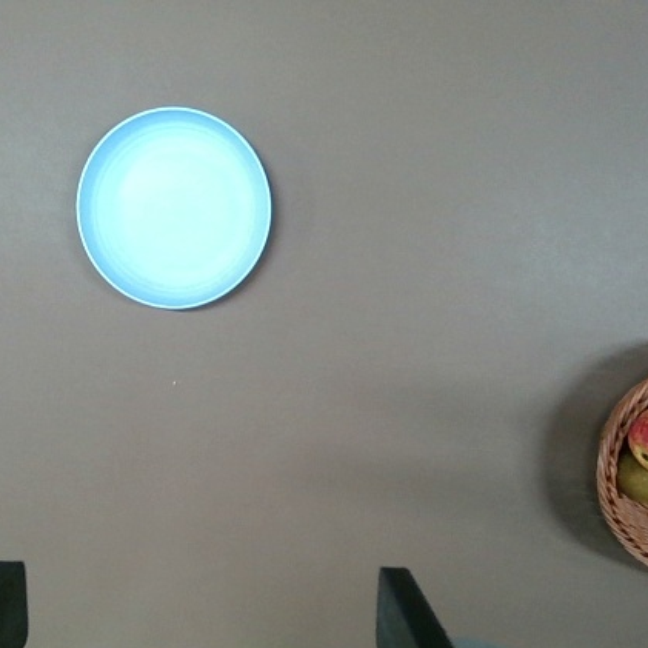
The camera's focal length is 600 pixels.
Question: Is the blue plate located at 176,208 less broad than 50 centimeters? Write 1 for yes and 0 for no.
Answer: 1

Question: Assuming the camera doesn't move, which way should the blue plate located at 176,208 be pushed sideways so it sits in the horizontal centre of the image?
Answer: Right.

